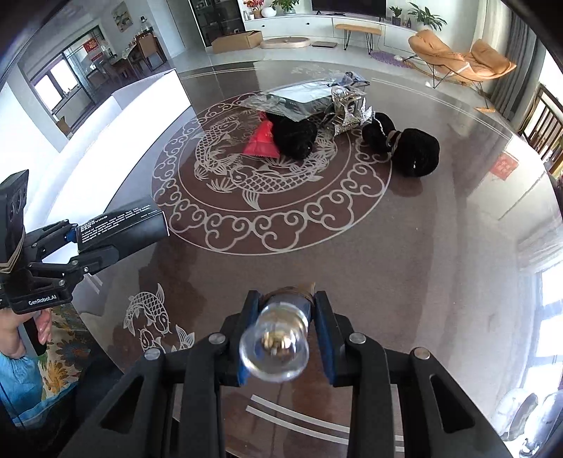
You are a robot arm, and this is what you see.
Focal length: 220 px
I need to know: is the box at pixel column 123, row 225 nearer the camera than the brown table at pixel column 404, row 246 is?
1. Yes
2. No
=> 1.
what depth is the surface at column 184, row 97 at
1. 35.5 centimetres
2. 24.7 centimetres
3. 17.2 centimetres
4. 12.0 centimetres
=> 1.
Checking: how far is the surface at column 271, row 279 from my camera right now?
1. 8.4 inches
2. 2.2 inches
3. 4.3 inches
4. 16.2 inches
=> 1.
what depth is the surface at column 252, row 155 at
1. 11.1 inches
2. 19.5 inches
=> 1.
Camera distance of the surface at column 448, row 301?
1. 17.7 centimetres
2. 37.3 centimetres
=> 1.
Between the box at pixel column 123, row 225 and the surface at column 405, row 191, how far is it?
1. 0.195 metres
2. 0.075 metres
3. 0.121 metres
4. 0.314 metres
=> 4.
